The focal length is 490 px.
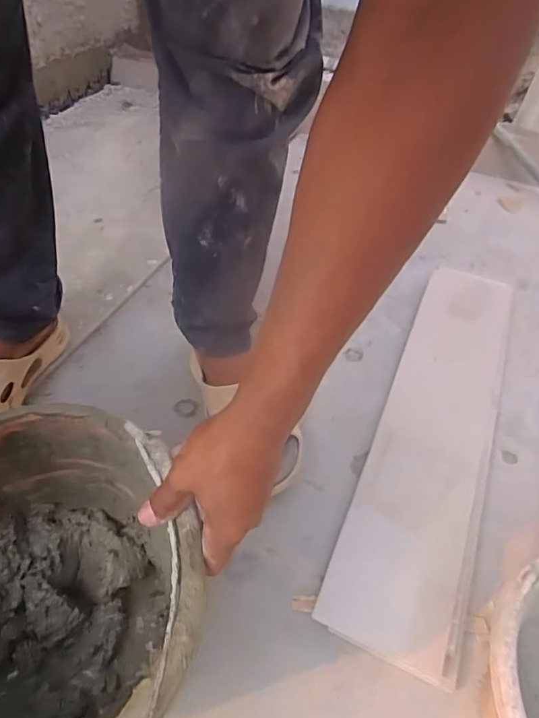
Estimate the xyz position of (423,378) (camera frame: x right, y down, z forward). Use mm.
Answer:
(205, 27, 706)

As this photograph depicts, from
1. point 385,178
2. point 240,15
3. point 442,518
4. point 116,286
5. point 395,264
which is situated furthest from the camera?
point 116,286

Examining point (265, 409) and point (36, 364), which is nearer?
point (265, 409)

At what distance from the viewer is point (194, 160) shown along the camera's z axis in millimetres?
500

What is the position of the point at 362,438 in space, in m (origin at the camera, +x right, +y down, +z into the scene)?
(0.110, 0.098, 0.628)

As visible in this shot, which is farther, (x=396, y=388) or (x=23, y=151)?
(x=396, y=388)

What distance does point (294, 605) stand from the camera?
0.504 m

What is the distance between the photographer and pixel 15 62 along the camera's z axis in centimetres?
45.2

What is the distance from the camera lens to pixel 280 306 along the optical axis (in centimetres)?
30.5

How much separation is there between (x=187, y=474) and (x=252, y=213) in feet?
0.982

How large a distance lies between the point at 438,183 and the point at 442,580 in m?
0.429

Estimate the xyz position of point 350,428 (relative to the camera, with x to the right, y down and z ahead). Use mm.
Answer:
(98, 86, 638)

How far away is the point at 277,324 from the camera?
0.307m

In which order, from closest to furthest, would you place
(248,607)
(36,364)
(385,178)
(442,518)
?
(385,178) → (248,607) → (442,518) → (36,364)

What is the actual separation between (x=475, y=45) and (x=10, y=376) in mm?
581

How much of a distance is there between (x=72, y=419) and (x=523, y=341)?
68.2 cm

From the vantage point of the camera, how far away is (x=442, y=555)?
559mm

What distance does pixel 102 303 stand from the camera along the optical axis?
2.579 feet

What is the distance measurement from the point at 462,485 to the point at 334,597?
0.705 ft

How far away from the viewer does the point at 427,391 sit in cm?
69.4

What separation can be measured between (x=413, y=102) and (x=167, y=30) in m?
0.310

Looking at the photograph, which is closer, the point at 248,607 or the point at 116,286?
the point at 248,607

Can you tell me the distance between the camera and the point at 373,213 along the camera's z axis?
270mm
